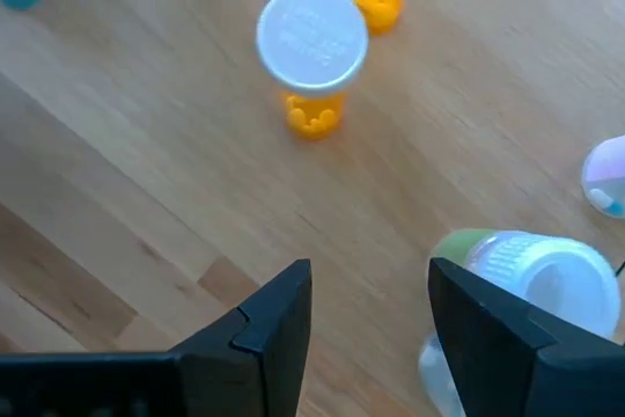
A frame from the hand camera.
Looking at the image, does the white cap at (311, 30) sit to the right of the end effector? nope
